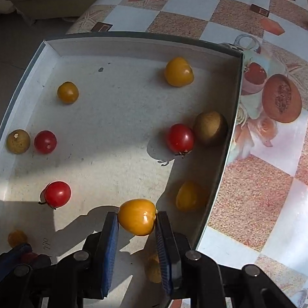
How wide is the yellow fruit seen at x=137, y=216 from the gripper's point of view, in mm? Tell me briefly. The yellow fruit seen at x=137, y=216 measures 22 millimeters across.
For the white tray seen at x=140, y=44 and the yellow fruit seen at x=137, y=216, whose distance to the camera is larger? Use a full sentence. Of the white tray seen at x=140, y=44 and the yellow fruit seen at x=137, y=216, the more remote from the camera is the white tray.
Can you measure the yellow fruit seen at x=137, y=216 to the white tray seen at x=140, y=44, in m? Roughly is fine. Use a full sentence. A string stretched from the yellow fruit seen at x=137, y=216 to the white tray seen at x=140, y=44 would measure 0.15 meters.
